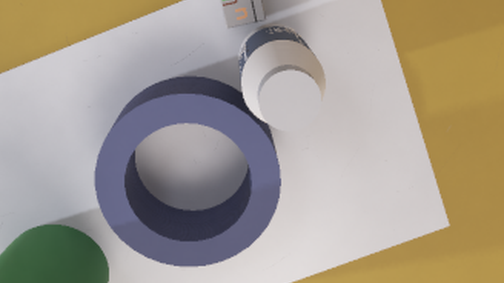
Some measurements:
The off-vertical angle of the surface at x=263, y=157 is 90°.
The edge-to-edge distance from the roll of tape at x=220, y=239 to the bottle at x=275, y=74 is 0.8 cm.
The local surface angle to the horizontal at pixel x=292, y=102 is 0°.
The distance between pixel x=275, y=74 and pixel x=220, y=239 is 13.5 cm.
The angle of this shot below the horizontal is 72°.
